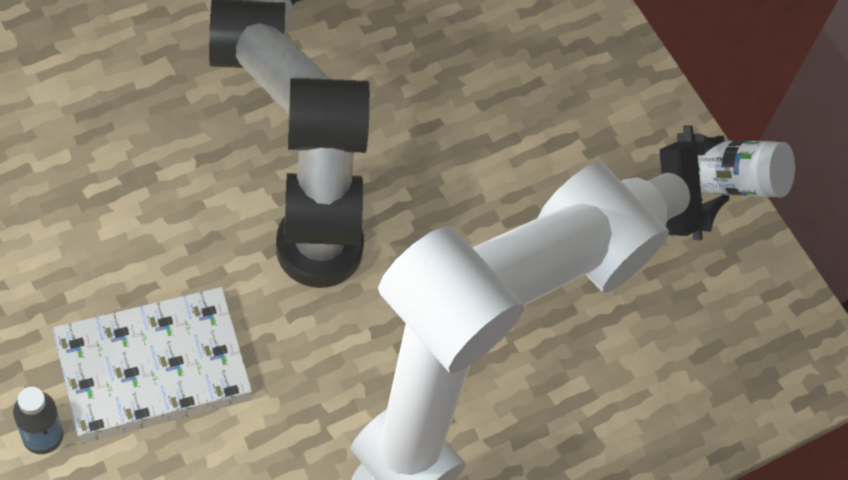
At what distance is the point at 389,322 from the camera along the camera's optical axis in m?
2.080

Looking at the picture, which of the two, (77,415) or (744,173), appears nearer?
(744,173)

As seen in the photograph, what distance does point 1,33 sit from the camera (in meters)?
2.223

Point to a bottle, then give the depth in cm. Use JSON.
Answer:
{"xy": [38, 421], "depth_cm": 186.9}

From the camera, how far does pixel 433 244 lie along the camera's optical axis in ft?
4.632

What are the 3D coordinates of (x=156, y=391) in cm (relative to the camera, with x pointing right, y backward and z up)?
(-33.3, -197.1, -18.9)

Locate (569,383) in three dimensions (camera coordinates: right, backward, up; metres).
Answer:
(0.190, -2.066, -0.187)

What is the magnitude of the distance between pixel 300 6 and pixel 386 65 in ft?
0.515

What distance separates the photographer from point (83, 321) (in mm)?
2004

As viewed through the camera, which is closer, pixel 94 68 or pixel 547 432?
pixel 547 432

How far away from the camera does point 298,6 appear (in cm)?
229.5

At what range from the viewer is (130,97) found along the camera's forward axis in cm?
219.7

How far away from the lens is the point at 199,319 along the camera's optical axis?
202.1 cm

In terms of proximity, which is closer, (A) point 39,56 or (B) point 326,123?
(B) point 326,123

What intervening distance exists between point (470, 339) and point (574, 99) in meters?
0.946

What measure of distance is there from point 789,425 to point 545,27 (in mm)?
679

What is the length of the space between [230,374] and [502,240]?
2.044 feet

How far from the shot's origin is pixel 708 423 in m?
2.060
